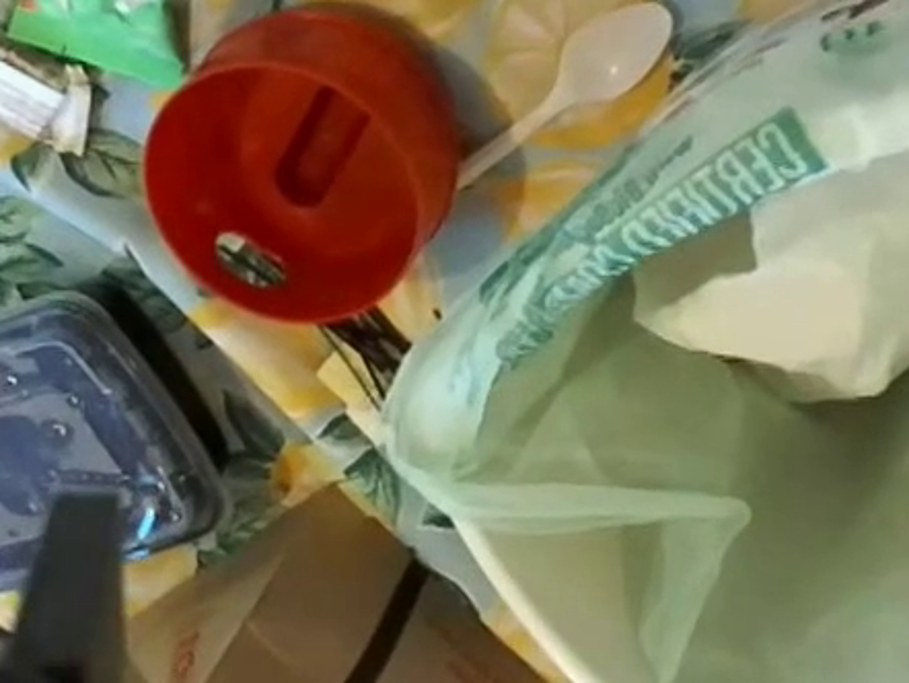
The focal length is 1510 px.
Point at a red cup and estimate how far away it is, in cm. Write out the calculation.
Pixel: (307, 163)
Endpoints: (196, 281), (423, 43)
Apparent span = sqrt((423 - 196)^2 + (281 - 43)^2) = 329 px
Actual span ≈ 14.1 cm
Distance = focal length * actual span / apparent span = 1510 * 14.1 / 329 = 64.7 cm
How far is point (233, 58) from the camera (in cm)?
59.5
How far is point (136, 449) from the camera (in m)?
0.74
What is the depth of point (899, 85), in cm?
35.6
